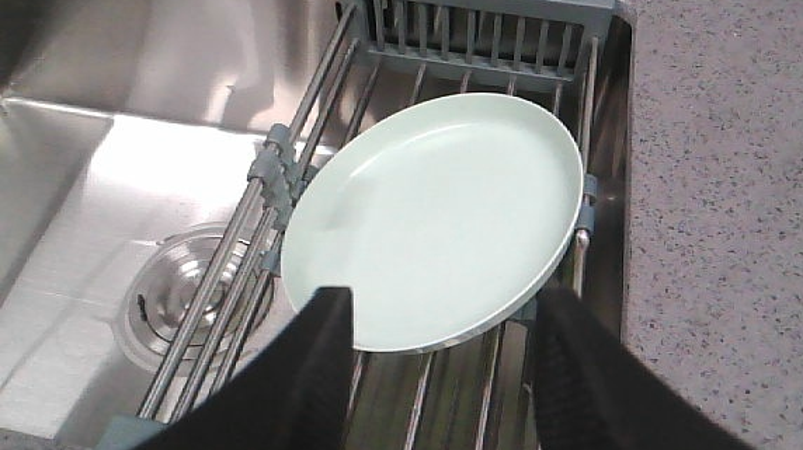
Taken left-right from the claw, the drying rack at x=494, y=35 is located 3.5 cm right.
